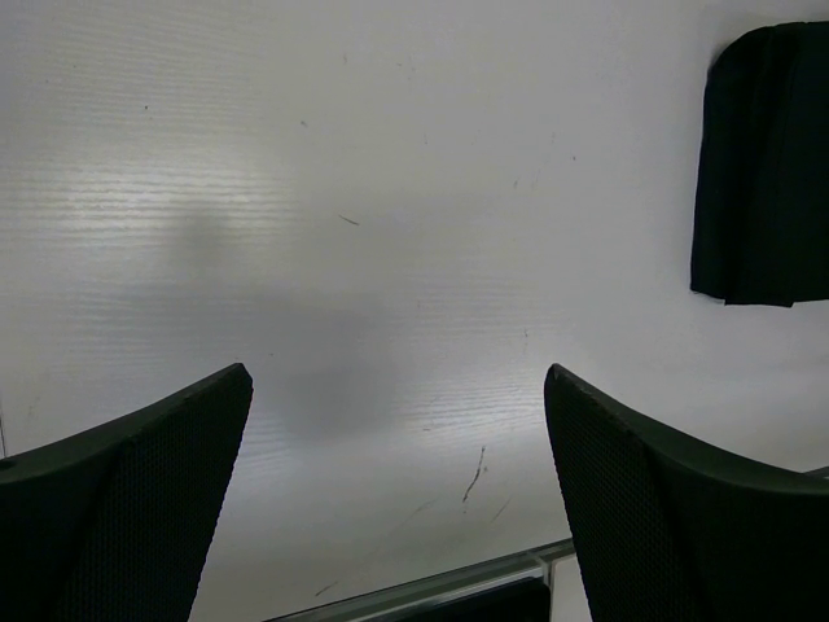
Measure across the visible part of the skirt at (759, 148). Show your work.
Real size ≈ 20.5 cm
Edge pixels: (759, 29), (759, 303)
Apparent size = 303 − 29 = 274 px
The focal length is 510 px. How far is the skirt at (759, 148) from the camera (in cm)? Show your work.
Distance = focal length × real size / apparent size = 510 × 20.5 / 274 = 38.2 cm
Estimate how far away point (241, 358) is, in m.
0.28
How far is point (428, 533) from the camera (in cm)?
34.8
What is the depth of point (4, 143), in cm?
22.7
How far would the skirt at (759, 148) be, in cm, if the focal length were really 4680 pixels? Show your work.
Distance = focal length × real size / apparent size = 4680 × 20.5 / 274 = 350.1 cm
